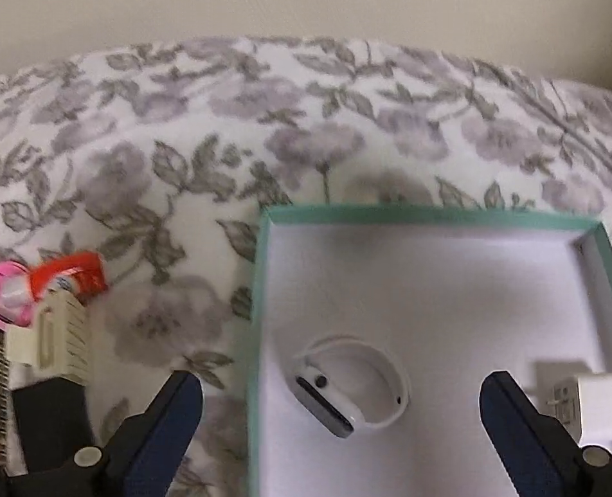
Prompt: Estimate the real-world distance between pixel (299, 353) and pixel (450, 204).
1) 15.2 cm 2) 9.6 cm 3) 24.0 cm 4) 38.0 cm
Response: 1) 15.2 cm

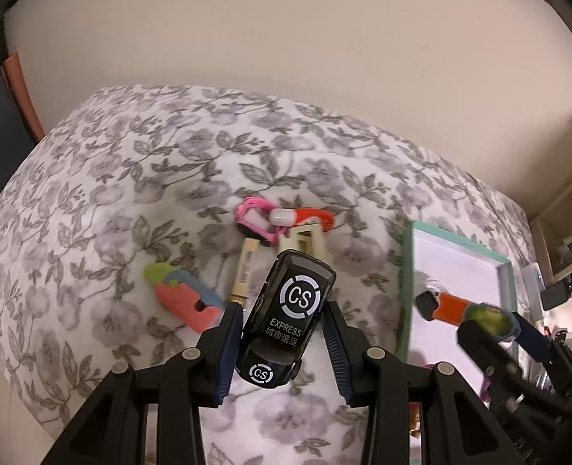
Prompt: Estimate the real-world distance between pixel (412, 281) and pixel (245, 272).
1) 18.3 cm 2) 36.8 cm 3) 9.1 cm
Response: 1) 18.3 cm

